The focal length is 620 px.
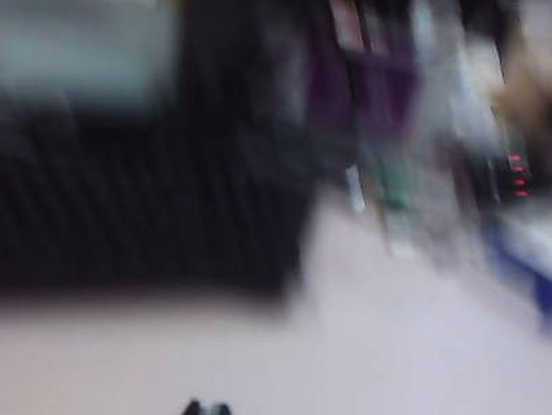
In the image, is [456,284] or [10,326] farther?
[456,284]

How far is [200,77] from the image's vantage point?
573 millimetres

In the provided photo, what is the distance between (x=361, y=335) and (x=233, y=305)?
10.3 centimetres

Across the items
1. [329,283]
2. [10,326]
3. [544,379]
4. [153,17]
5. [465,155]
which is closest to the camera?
[10,326]

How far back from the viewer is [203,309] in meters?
0.49

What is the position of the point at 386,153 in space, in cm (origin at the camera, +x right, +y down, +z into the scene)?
(11.5, -5.6, 65.2)

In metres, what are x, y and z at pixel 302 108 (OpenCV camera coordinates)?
(0.027, -0.102, 0.639)

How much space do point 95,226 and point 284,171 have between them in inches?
9.45

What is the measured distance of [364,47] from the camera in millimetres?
610

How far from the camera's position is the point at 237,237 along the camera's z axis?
499 mm

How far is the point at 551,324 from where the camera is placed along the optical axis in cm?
52.8

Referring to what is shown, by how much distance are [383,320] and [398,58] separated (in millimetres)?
254

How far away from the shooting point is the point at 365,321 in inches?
20.19

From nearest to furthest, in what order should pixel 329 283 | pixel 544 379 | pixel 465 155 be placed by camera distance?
pixel 544 379 → pixel 329 283 → pixel 465 155

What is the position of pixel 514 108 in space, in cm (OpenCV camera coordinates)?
(30.0, -12.5, 78.6)

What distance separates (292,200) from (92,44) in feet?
0.88

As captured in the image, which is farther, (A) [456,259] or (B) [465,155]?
(B) [465,155]

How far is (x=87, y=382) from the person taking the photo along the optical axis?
414 millimetres

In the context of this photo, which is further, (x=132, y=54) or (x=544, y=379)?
(x=132, y=54)

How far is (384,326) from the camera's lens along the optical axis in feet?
1.68

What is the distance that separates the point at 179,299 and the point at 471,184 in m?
0.35

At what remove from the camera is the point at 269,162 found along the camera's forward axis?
657 mm

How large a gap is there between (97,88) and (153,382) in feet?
1.20
